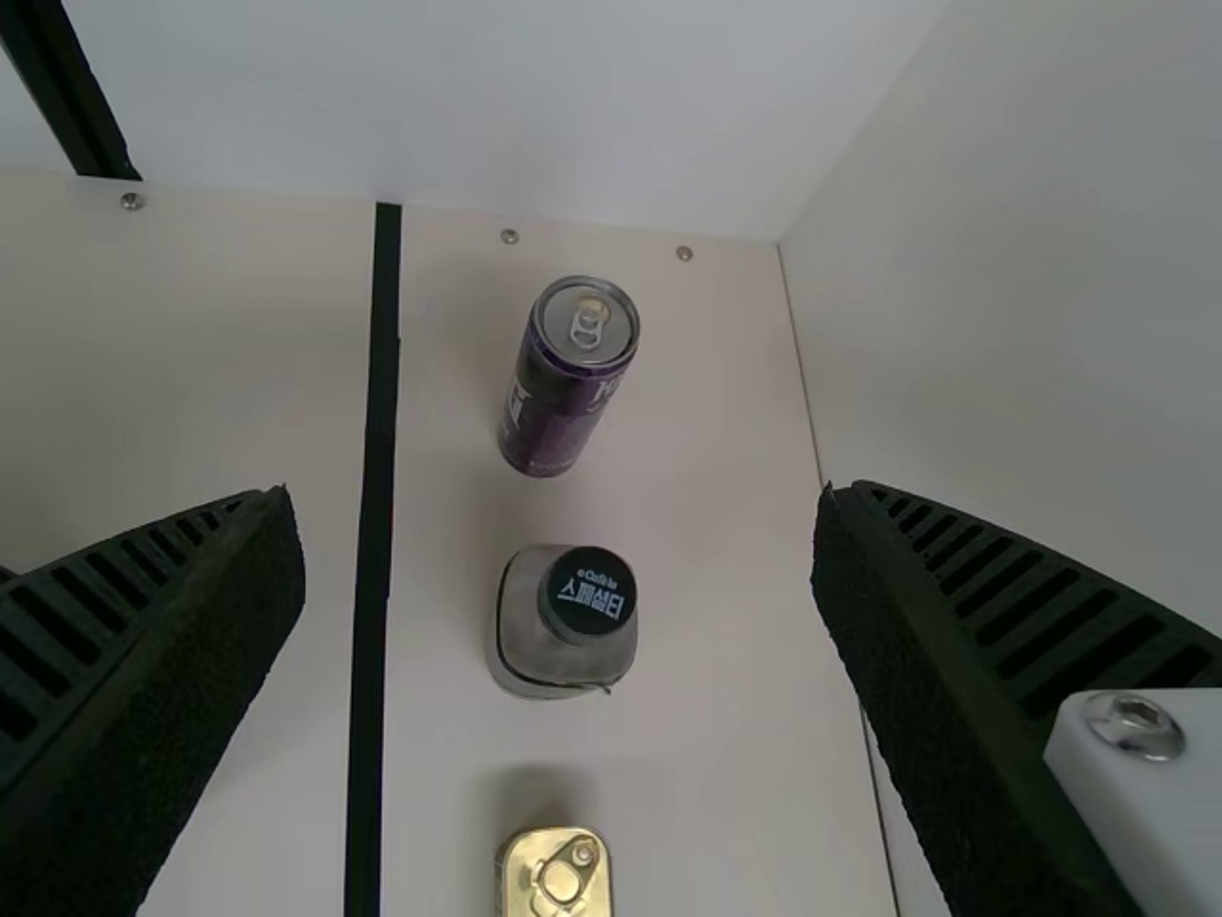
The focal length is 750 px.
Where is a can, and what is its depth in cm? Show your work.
Position in the image: (583, 329)
Opposite edges: (517, 362), (614, 392)
Size in pixels = √((614 - 517)² + (392 - 362)²) = 102 px
True size ≈ 5.3 cm
Distance from the camera = focal length · true size / size in pixels = 750 · 5.3 / 102 = 39.0 cm
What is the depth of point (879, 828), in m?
0.468
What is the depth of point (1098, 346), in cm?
34.2
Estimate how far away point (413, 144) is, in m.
0.502
